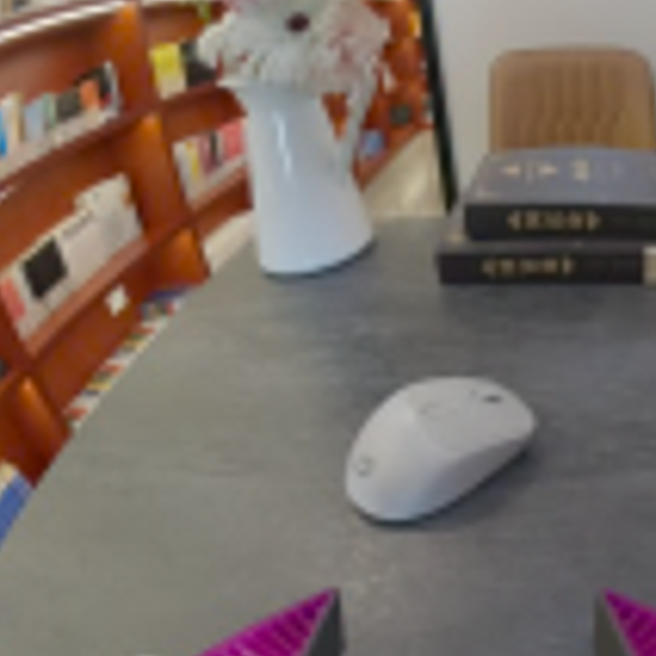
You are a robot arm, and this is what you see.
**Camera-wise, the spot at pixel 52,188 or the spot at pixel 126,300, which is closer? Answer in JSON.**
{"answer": "spot at pixel 52,188"}

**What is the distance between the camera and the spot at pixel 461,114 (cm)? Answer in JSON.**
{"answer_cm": 137.8}

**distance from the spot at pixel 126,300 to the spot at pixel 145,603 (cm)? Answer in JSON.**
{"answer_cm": 183.6}

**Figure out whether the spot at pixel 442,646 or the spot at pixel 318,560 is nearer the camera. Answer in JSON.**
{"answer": "spot at pixel 442,646"}

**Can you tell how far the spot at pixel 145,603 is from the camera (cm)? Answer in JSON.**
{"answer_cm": 25.5}

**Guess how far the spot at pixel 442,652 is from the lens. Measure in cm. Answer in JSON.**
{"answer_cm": 19.2}

